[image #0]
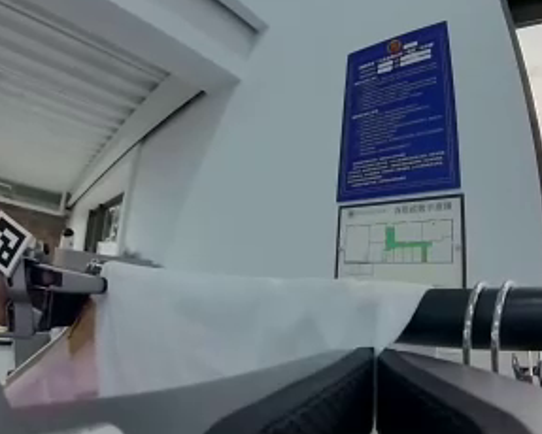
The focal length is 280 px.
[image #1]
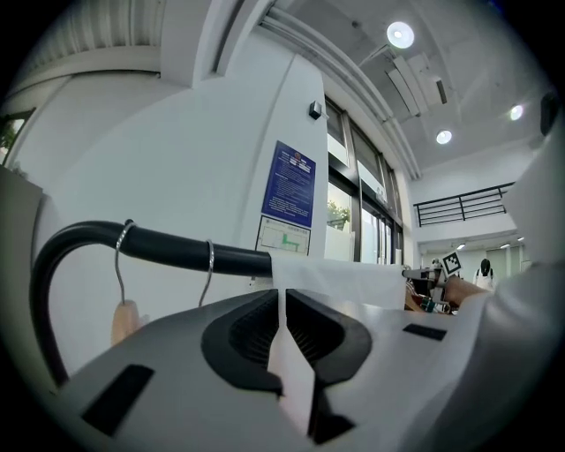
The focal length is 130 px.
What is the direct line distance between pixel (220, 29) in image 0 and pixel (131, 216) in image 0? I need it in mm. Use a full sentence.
The Euclidean distance from pixel (220, 29) in image 0 to pixel (131, 216) in image 0 measures 1370 mm.
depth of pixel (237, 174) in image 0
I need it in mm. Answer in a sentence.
The distance from the camera to pixel (237, 174) in image 0 comes out to 1074 mm.
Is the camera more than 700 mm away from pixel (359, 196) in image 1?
yes
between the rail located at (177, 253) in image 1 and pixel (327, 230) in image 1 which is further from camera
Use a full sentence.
For the rail located at (177, 253) in image 1 versus pixel (327, 230) in image 1, the deeper object is pixel (327, 230) in image 1.
